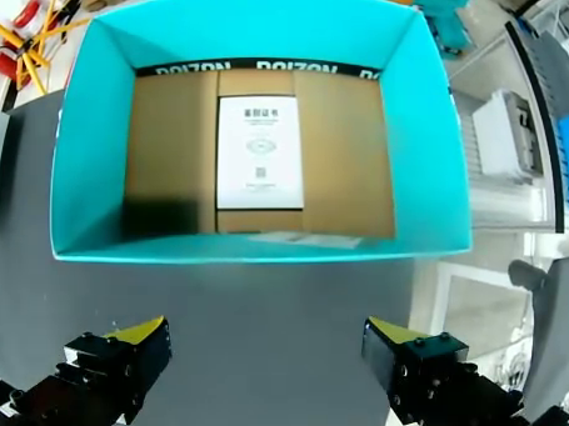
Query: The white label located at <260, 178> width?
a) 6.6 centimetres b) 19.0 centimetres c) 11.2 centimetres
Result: c
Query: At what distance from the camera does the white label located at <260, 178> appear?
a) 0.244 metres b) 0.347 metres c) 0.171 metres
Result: b
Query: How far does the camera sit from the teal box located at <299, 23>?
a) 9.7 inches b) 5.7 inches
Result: a
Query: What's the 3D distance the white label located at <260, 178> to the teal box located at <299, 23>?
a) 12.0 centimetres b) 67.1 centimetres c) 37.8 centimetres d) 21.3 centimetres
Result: d
